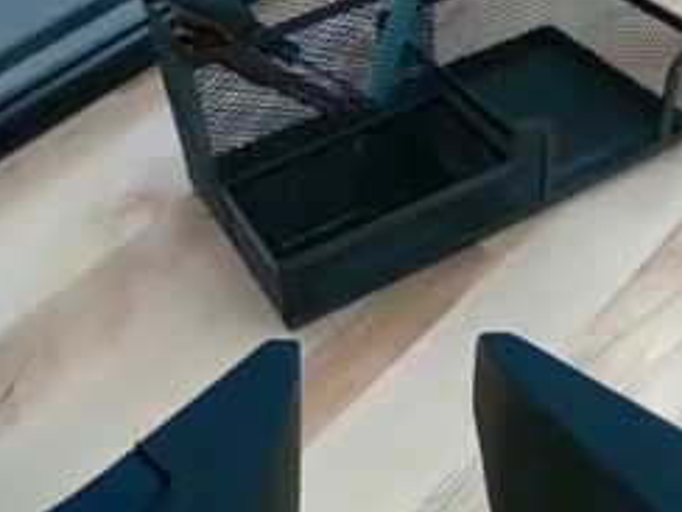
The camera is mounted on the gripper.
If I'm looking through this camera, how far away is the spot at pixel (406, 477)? 30.7 cm
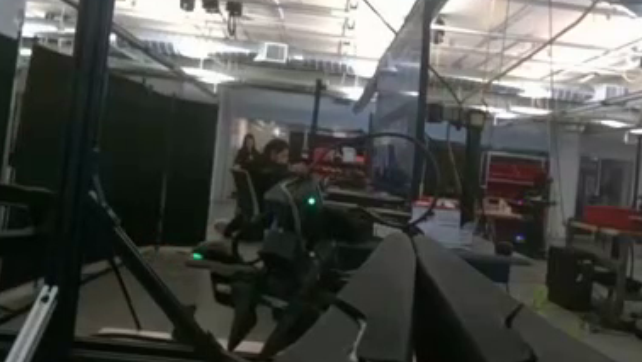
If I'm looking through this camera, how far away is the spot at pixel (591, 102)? 473.3 cm
